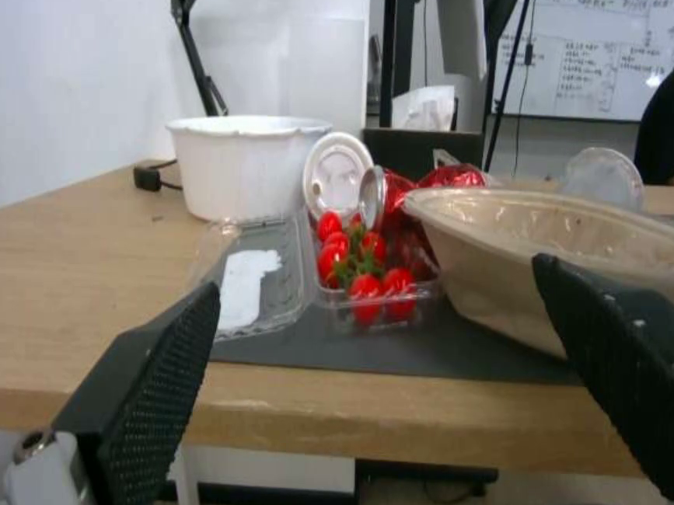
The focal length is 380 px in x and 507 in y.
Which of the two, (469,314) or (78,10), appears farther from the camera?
(78,10)

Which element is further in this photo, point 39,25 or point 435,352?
point 39,25

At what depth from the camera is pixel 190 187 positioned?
1.603 ft

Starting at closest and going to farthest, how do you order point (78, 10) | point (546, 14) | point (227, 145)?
point (227, 145), point (78, 10), point (546, 14)

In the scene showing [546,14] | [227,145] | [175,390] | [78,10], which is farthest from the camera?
[546,14]

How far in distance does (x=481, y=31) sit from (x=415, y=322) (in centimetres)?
113.2

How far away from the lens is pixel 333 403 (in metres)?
0.22

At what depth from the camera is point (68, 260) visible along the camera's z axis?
0.37 m

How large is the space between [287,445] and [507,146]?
295.6 centimetres

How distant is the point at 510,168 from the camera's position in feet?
9.16

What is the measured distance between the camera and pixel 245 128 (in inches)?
23.93

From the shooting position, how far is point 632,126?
8.757 ft

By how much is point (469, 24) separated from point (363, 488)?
115.3cm

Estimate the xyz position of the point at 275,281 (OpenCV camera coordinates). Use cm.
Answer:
(-5.3, 1.9, 33.2)

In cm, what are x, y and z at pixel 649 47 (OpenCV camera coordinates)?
(199.3, -98.4, 235.9)

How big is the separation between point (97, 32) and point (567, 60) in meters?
2.61

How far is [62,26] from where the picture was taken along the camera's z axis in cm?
78.0

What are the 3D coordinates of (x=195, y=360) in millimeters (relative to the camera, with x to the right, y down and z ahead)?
(-37, 21, 99)

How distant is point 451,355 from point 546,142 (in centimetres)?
300.8

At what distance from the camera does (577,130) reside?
108.22 inches

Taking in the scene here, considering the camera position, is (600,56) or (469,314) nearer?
(469,314)

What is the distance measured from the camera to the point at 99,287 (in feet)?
1.08

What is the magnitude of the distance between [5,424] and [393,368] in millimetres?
235
